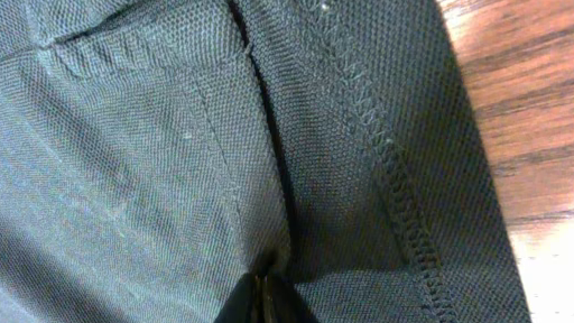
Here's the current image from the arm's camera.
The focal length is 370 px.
Relative to the camera, the point at 154,70 sits at a depth of seventy-five millimetres.
The point at 201,10 lies at a distance from the point at 436,109 of about forty-five millimetres.
The camera is separated from the point at 309,136 by seventy-four millimetres.
Relative to the camera, the point at 482,261 sits at a depth of seventy-six millimetres.
Depth comparison of the point at 228,11 and the point at 410,304: the farther is the point at 410,304.
Judging by eye, the point at 436,109 is sixty-four millimetres from the camera.
